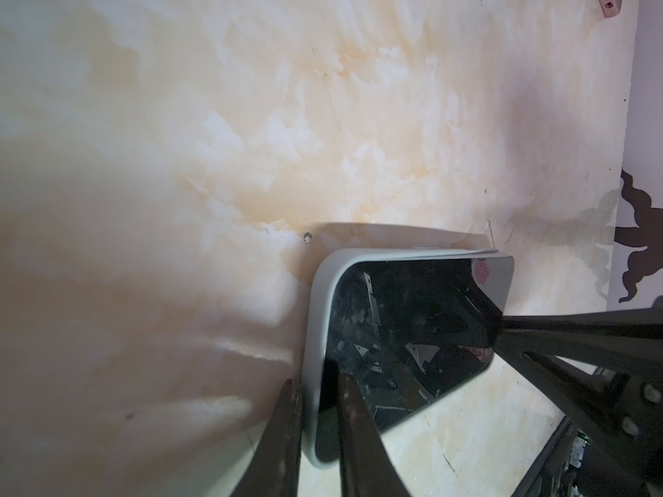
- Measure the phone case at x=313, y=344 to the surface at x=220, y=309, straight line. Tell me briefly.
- Estimated: 0.03 metres.
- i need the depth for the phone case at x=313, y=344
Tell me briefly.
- Approximately 0.09 metres.
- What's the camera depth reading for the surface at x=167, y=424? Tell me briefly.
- Roughly 0.07 metres from the viewpoint.
